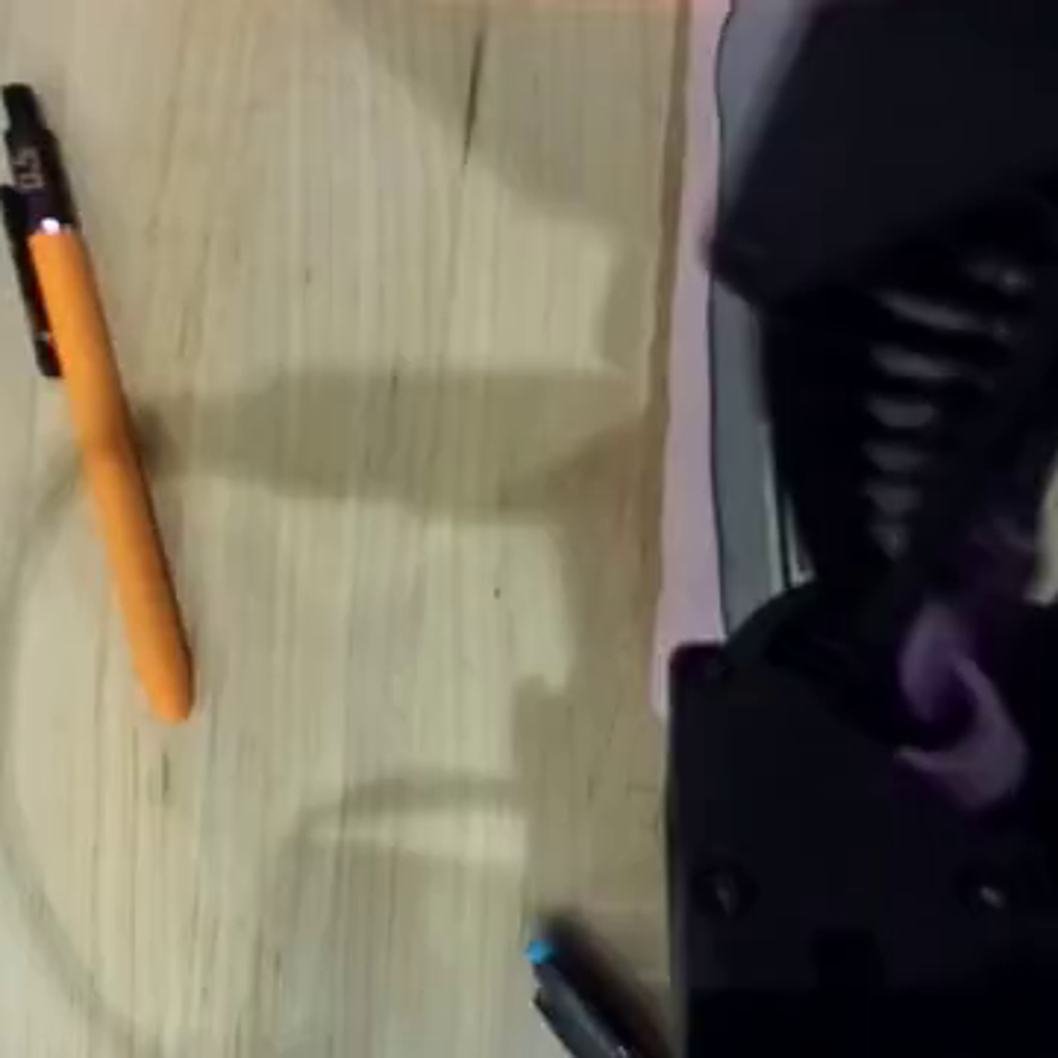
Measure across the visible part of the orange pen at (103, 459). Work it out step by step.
Real size ~ 14.6 cm
Edge pixels: (4, 86), (172, 720)
Size in pixels = sqrt((172 - 4)**2 + (720 - 86)**2) = 656 px
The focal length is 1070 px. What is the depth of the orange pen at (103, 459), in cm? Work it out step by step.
Depth = focal length * real size / size in pixels = 1070 * 14.6 / 656 = 23.8 cm
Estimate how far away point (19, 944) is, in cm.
24.6
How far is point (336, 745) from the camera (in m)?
0.252
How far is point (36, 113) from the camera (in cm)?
24.0
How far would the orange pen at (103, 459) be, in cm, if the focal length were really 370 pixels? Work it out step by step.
Depth = focal length * real size / size in pixels = 370 * 14.6 / 656 = 8.2 cm
